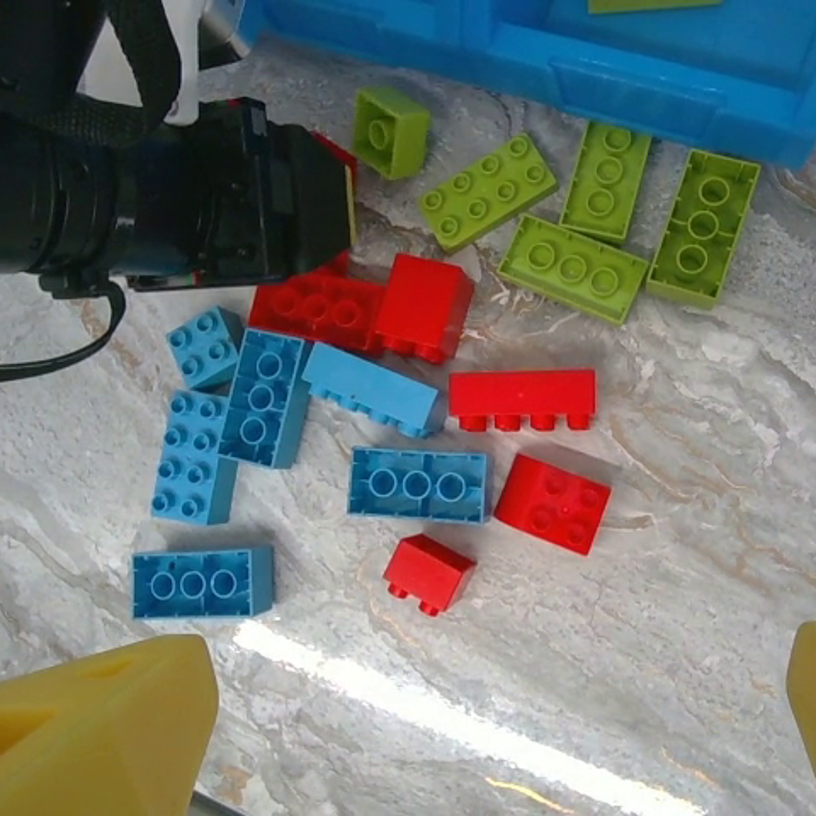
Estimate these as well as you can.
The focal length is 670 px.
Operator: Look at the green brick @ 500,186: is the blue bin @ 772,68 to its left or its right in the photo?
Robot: right
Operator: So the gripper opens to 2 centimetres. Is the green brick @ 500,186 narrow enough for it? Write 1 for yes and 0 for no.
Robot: 0
